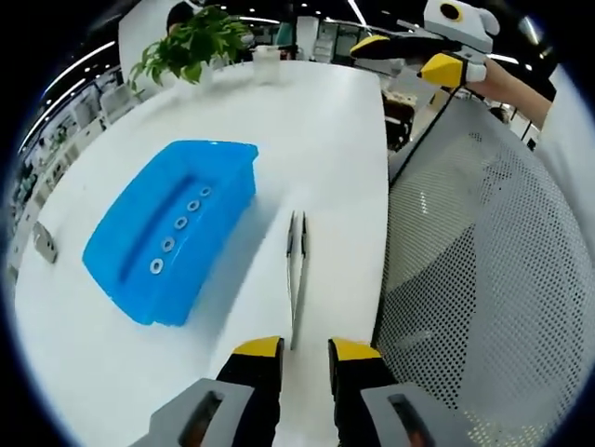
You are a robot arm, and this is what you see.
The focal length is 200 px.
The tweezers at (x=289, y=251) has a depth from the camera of 162 millimetres.
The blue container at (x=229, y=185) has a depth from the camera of 139 millimetres.
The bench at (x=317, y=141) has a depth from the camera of 267 millimetres.
